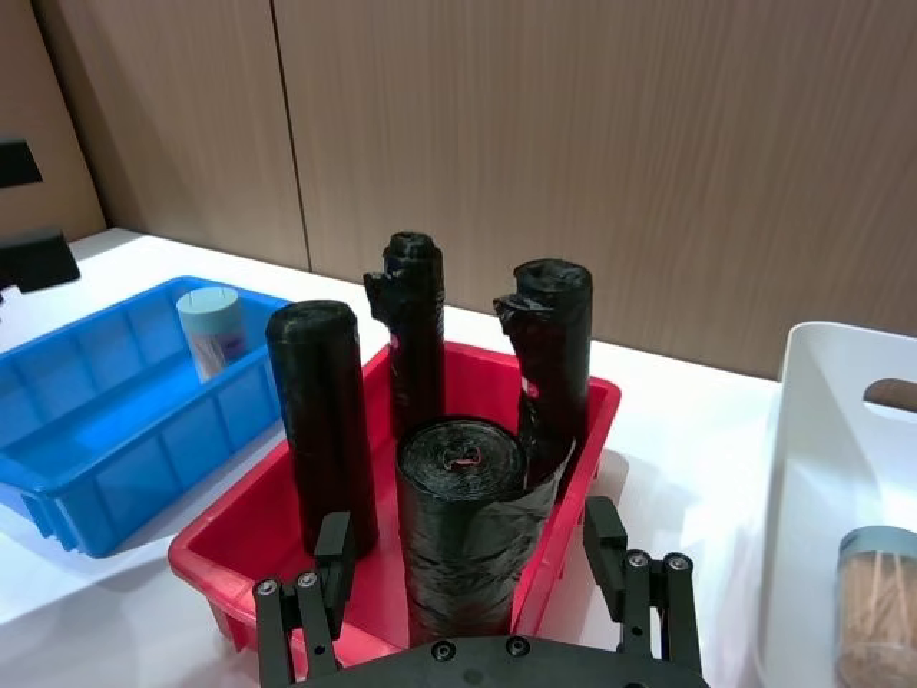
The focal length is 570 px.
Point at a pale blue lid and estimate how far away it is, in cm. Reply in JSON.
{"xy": [208, 308], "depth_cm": 45.7}
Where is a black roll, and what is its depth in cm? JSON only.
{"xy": [313, 340], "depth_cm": 26.8}
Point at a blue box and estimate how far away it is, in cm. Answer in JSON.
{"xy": [116, 419], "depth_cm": 46.5}
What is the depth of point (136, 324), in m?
0.50
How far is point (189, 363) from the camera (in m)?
0.54
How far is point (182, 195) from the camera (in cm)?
76.2
